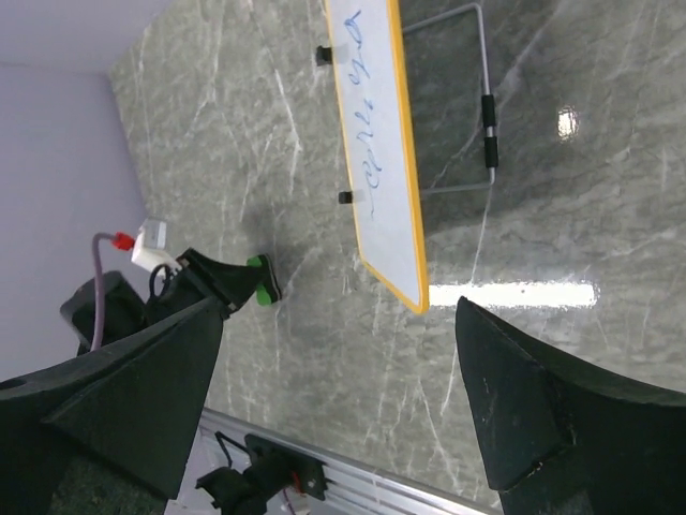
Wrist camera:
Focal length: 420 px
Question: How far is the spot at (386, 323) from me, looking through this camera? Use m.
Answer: 0.498 m

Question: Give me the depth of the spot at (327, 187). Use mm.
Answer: 506 mm

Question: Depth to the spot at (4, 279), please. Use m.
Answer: 0.697 m

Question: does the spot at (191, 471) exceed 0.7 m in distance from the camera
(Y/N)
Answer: Y

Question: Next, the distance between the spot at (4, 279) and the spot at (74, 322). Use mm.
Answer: 420 mm

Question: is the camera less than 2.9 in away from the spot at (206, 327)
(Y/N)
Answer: N

